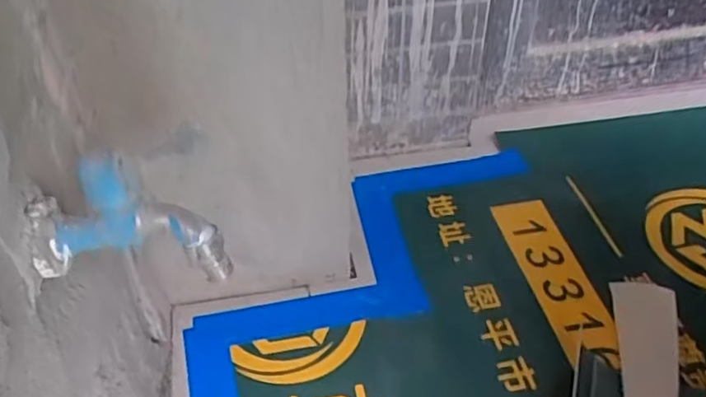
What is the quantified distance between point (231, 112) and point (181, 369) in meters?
0.265

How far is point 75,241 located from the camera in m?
0.317

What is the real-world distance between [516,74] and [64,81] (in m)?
0.635

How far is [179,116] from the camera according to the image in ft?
1.570

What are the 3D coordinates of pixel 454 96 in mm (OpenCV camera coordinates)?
(129, -129, 778)

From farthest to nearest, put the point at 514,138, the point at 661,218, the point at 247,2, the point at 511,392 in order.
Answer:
the point at 514,138 → the point at 661,218 → the point at 511,392 → the point at 247,2

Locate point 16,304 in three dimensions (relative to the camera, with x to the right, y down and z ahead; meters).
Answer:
(-0.164, 0.052, 0.291)

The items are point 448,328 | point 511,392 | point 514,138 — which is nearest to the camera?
point 511,392

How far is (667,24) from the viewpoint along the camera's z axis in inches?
34.20

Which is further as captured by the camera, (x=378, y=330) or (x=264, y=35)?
(x=378, y=330)

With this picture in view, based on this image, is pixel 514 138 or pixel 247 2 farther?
pixel 514 138

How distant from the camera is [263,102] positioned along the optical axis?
1.599 ft

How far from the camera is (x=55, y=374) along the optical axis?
1.060ft

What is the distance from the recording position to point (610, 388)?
1.955 ft

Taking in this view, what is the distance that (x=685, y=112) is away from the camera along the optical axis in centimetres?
86.2

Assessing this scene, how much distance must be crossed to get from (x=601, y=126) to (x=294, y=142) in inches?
20.94

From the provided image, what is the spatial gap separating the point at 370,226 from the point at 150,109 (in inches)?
12.77

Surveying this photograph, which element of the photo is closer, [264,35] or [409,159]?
[264,35]

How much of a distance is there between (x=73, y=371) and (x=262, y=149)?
0.769 ft

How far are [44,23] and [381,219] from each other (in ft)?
1.461

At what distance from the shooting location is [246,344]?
1.970 feet

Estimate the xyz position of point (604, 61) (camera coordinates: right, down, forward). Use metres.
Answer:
(0.357, -0.195, 0.876)

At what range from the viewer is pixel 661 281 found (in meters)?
0.663
